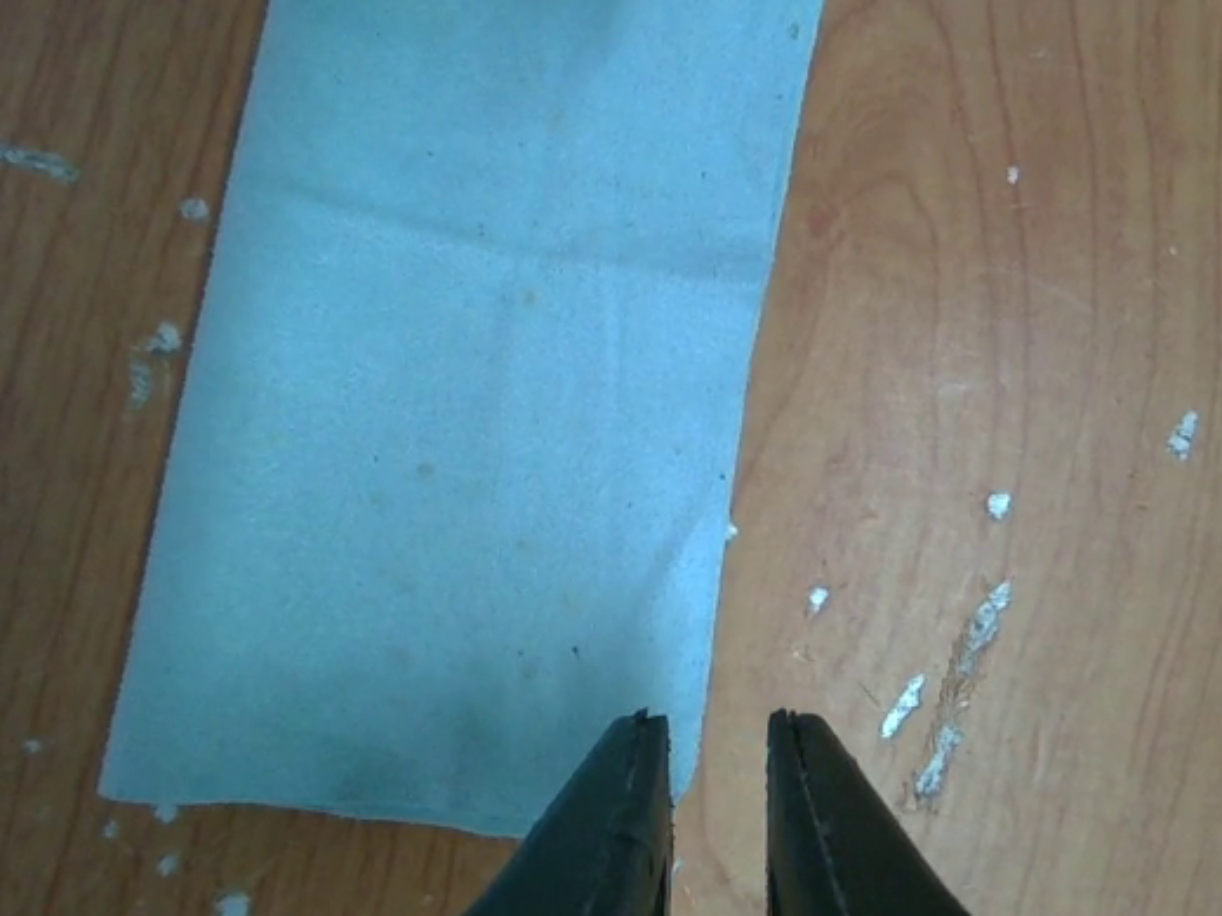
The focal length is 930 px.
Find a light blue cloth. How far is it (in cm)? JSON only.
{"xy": [439, 552], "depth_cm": 11.7}
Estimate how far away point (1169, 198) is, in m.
0.139
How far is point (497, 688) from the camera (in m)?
0.117
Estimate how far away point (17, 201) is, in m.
0.111
